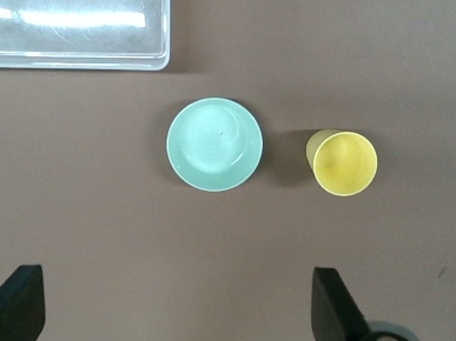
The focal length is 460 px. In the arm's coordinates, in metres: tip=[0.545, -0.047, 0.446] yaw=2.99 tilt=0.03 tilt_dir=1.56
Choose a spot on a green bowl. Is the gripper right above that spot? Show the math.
Green bowl: pixel (215, 141)
Going straight down, the gripper lands at: (197, 131)
Gap right in the picture: about 0.022 m
Gap up in the picture: about -0.014 m
Picture right, in the arm's axes = (cos(yaw), sin(yaw)) = (cos(2.99), sin(2.99)) = (-0.989, 0.151)
Picture up, in the arm's axes = (-sin(yaw), cos(yaw)) = (-0.151, -0.989)
Move = gap right * picture right + gap up * picture up = 0.022 * (-0.989, 0.151) + (-0.014) * (-0.151, -0.989) = (-0.020, 0.017) m
Target = tip + move = (0.545, -0.047) + (-0.020, 0.017) = (0.525, -0.030) m
Distance to move = sqrt((-0.020)^2 + 0.017^2) = 0.026 m
Lined up (within 0.02 m)? 0.026 >= 0.02, so no
